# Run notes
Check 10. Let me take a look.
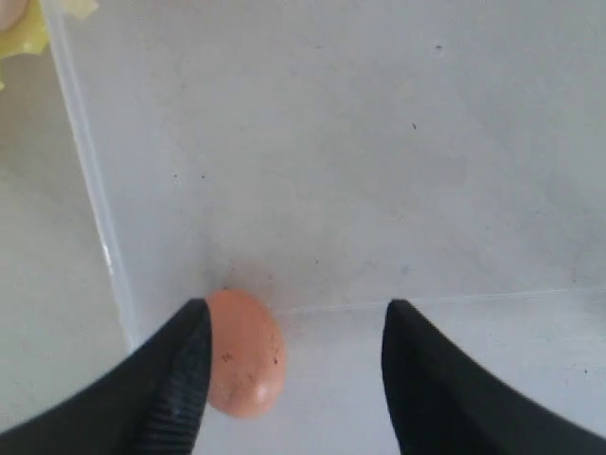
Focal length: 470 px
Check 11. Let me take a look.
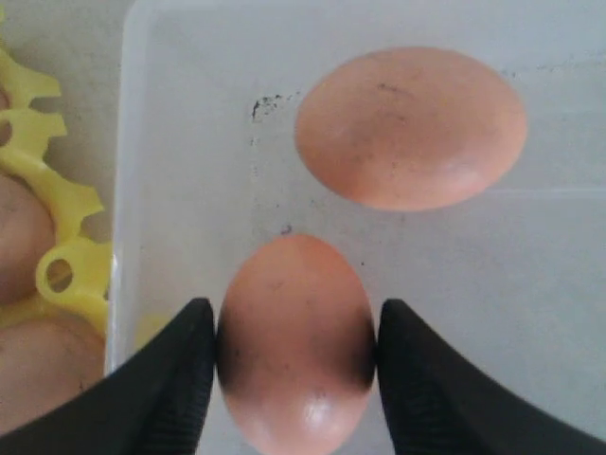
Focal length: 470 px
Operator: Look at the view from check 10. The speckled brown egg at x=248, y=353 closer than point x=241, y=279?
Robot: Yes
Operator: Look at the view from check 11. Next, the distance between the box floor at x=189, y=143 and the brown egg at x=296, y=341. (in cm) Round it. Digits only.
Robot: 9
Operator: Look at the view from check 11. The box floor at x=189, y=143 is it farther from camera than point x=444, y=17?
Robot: Yes
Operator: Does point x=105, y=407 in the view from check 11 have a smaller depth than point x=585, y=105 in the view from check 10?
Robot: Yes
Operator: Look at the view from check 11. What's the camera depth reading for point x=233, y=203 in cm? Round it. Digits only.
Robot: 16
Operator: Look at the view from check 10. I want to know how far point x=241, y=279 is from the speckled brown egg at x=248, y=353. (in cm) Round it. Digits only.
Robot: 4
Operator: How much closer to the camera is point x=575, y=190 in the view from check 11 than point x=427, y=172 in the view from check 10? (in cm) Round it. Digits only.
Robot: 8
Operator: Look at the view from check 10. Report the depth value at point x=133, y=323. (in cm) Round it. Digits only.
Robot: 24
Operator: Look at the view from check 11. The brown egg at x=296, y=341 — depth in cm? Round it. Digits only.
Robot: 10
